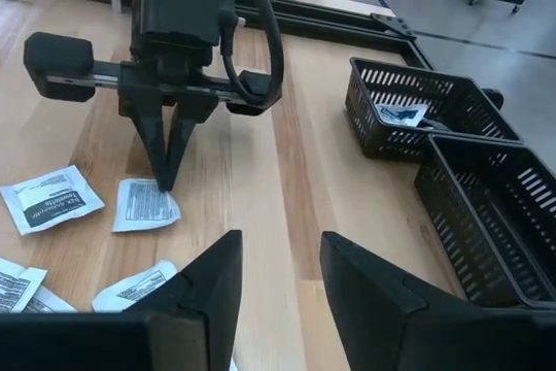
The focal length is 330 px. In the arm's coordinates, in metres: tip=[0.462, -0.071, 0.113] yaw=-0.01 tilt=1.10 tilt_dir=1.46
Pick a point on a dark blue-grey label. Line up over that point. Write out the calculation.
Dark blue-grey label: pixel (66, 202)
Spot straight below the gripper: (227, 352)
Error right in the picture ≈ -0.121 m
Error up in the picture ≈ 0.091 m
Picture right, in the arm's axes = (cos(yaw), sin(yaw)) = (cos(-0.01), sin(-0.01)) = (1.000, -0.010)
Picture up, in the arm's axes = (-sin(yaw), cos(yaw)) = (0.010, 1.000)
Move = error right × picture right + error up × picture up = -0.121 × (1.000, -0.010) + 0.091 × (0.010, 1.000) = (-0.120, 0.092) m
Goal = tip + move = (0.462, -0.071) + (-0.120, 0.092) = (0.342, 0.021) m
Length of the move = √((-0.120)² + 0.092²) = 0.151 m
Lined up before the move (within 0.02 m)? 0.151 ≥ 0.02, so no
